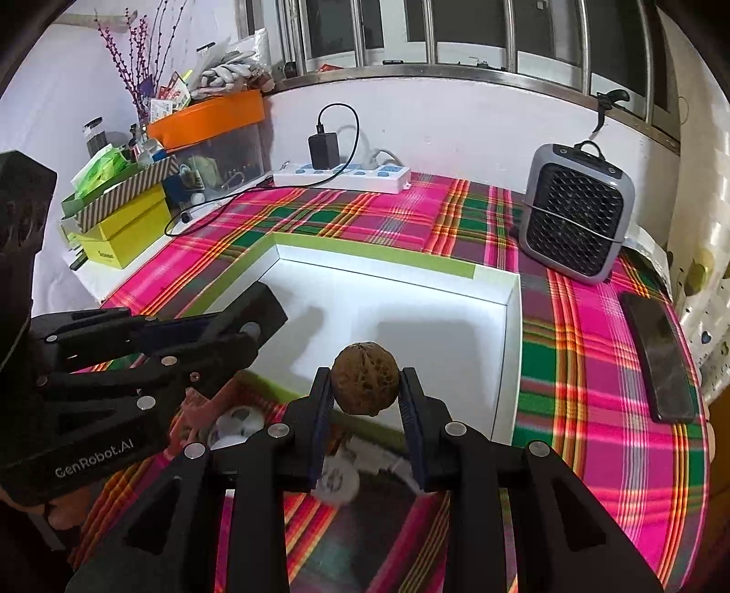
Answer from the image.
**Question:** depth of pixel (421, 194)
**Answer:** 0.415 m

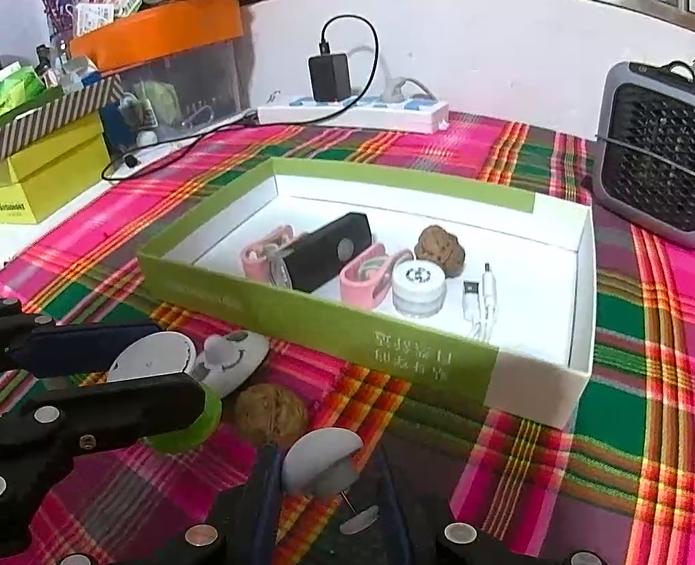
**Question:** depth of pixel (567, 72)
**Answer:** 0.448 m

